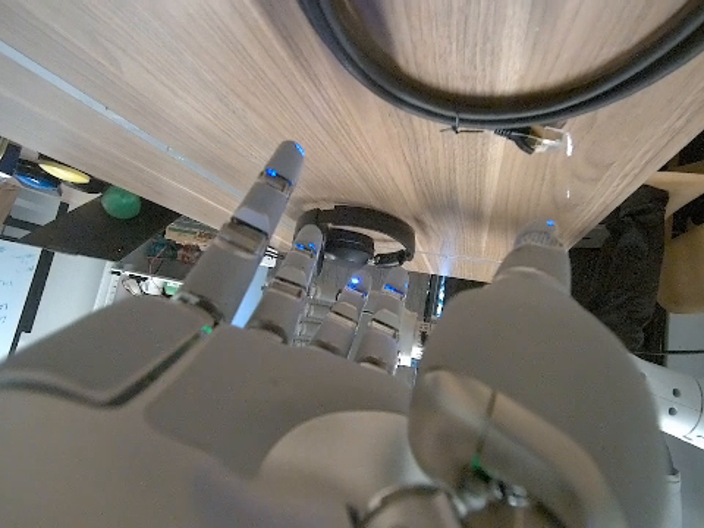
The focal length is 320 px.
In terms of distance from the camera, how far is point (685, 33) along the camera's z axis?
0.122 m

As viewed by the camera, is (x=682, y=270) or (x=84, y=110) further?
(x=682, y=270)

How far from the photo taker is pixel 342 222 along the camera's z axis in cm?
42.3

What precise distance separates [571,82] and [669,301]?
4.207 ft

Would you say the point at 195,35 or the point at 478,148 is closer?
the point at 195,35

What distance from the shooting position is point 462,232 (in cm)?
44.1

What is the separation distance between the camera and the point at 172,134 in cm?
34.1

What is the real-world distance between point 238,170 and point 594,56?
0.357 meters

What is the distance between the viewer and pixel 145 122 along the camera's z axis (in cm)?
33.2

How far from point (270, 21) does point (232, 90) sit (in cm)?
8.1

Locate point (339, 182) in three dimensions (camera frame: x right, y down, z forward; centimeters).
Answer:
(-1.2, -8.4, 37.0)

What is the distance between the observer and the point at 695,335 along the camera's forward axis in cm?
117.1

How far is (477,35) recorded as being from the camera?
15.3cm

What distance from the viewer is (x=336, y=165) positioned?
1.074 feet

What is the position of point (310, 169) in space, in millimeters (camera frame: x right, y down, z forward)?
(-43, -92, 352)

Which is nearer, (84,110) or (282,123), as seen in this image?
(282,123)

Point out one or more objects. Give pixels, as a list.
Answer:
- cable coil (506, 88)

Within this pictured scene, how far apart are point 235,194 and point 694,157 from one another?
136.3 centimetres
